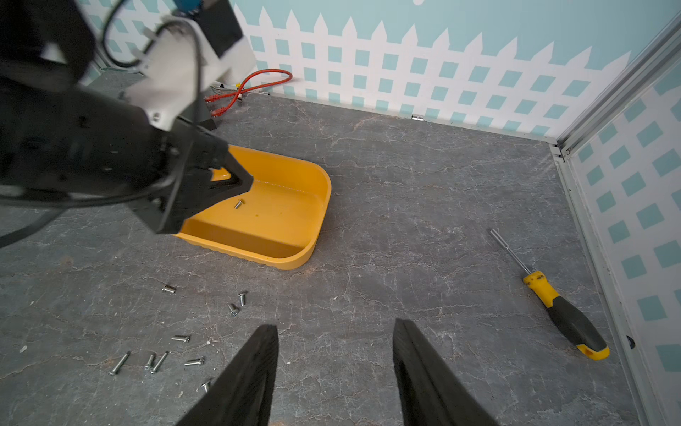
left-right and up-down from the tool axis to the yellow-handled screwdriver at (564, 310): right: 30.5 centimeters, down: 17.1 centimeters
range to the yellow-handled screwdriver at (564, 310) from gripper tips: 38.8 centimeters
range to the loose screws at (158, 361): 30.1 centimeters
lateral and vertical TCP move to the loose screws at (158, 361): left: 22.6 centimeters, down: 21.1 centimeters
